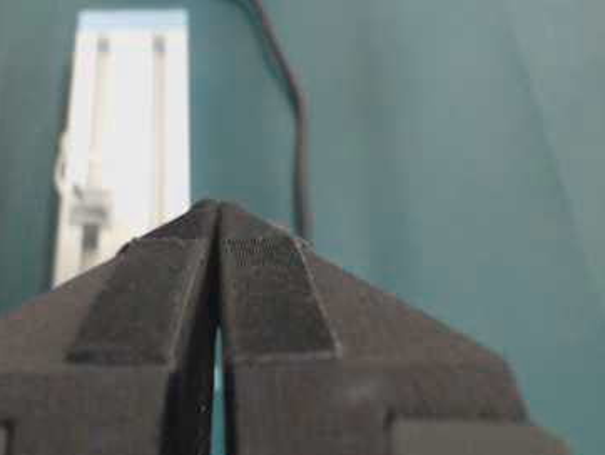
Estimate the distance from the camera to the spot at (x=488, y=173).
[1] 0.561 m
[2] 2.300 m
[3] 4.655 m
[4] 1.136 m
1
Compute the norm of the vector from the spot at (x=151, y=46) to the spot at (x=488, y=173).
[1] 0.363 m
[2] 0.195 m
2
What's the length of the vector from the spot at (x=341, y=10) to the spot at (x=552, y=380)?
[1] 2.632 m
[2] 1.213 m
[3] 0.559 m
3
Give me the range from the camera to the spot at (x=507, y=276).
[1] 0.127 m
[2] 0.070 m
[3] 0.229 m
1
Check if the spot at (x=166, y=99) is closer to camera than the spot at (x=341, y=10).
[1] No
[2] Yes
2
